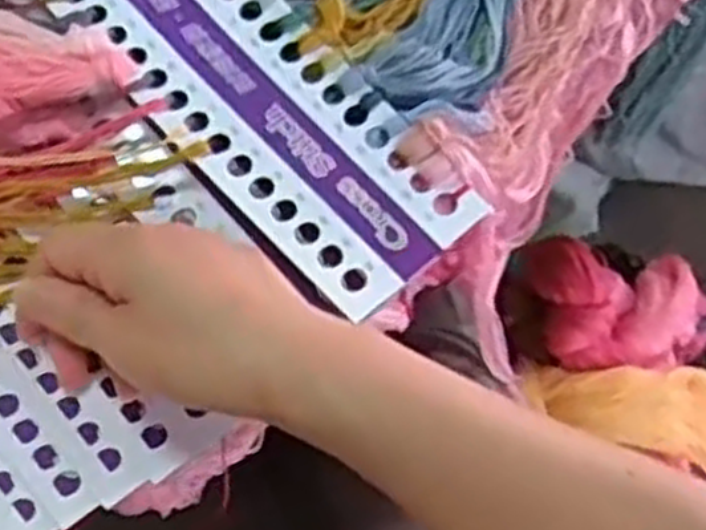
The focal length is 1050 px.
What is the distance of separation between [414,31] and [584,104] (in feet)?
0.632

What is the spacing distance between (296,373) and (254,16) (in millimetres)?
188

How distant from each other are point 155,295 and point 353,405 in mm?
78

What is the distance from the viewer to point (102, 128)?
0.446 metres

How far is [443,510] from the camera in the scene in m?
0.352

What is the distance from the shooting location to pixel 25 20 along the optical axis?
43.1 cm

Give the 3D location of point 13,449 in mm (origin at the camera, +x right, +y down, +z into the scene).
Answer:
(-133, 73, 393)

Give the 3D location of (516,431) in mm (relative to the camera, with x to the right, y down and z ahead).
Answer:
(50, 53, 348)

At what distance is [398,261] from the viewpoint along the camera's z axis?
17.17 inches

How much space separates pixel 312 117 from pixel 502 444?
173 millimetres

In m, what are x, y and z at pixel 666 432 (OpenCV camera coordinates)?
(0.246, 0.136, 0.908)

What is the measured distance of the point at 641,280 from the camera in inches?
39.26

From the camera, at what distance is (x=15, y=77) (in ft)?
1.392

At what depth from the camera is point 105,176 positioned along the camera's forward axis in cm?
43.4

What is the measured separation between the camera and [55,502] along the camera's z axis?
0.388 metres

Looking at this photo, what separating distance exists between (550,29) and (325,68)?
125 millimetres

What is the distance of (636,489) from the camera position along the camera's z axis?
1.133 ft
